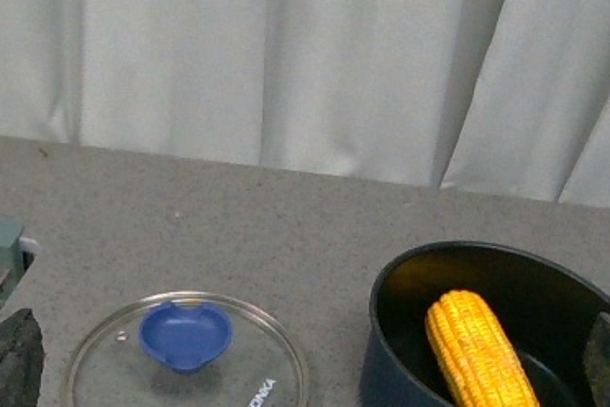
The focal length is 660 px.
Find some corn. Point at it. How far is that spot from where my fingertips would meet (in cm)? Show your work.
Where the fingertips would meet: pixel (314, 333), depth ≈ 10.2 cm
Corn: pixel (481, 366), depth ≈ 40.4 cm
Ahead = object depth − fingertip depth = 40.4 − 10.2 = 30.2 cm
Right of the fingertips ≈ 13.4 cm
Down from the fingertips ≈ 7.6 cm
Total distance = √(ahead² + right² + down²) = √(30.2² + 13.4² + 7.6²) = 33.9 cm
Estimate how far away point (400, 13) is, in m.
0.60
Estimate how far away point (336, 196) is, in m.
0.68
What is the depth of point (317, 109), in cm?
68.7
